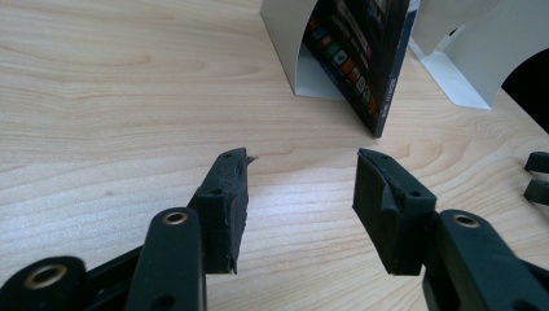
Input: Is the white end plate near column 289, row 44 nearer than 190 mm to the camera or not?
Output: nope
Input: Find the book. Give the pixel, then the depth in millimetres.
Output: column 361, row 58, 262 mm
